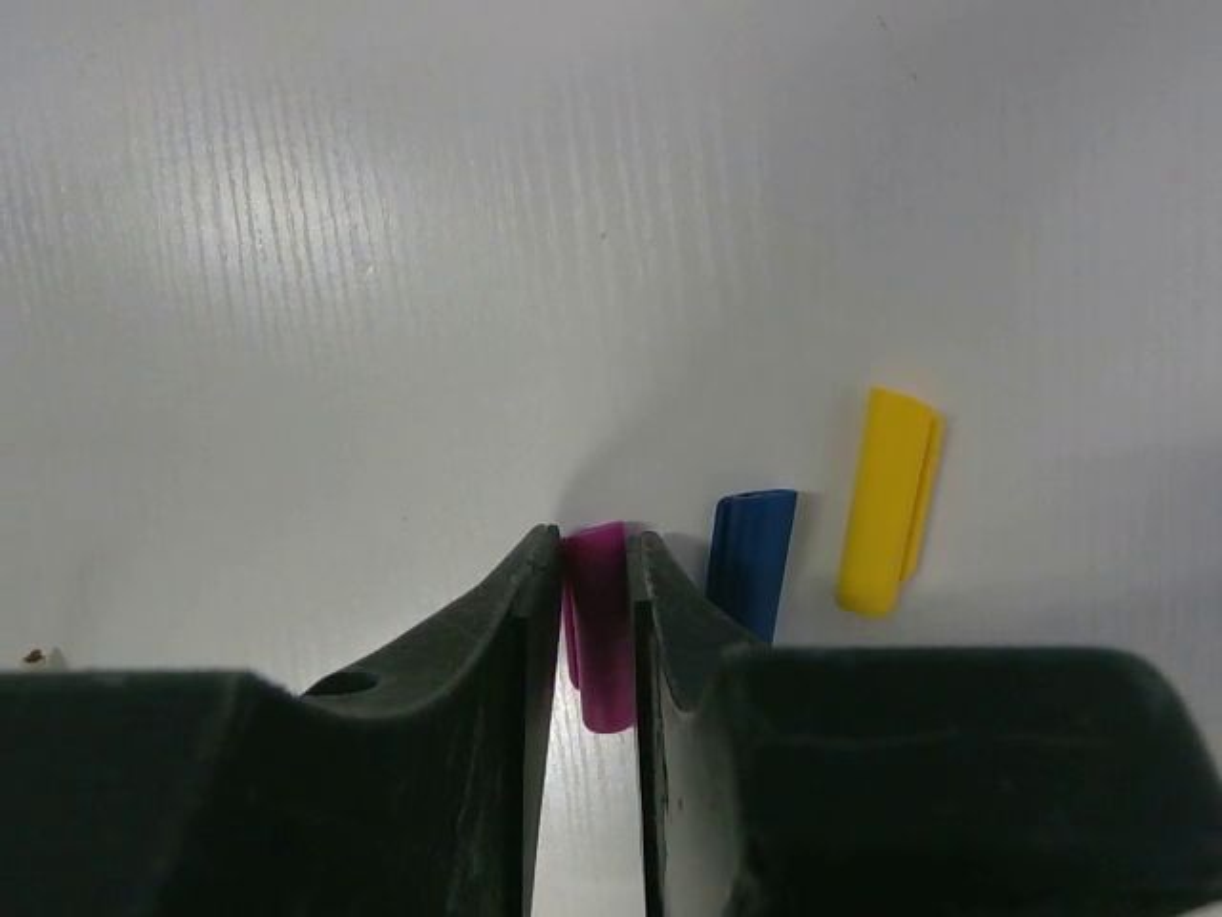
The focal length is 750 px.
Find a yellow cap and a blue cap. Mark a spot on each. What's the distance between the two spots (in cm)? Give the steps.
Yellow cap: pixel (902, 440), depth ≈ 13.5 cm
Blue cap: pixel (753, 524), depth ≈ 14.1 cm
Difference across the image ≈ 3.0 cm
Depth difference = 14.1 - 13.5 = 0.6 cm
Total distance = √(difference across the image² + depth difference²) = √(3.0² + 0.6²) = 3.1 cm
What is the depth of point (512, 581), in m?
0.111
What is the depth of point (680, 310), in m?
0.144
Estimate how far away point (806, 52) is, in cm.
13.5
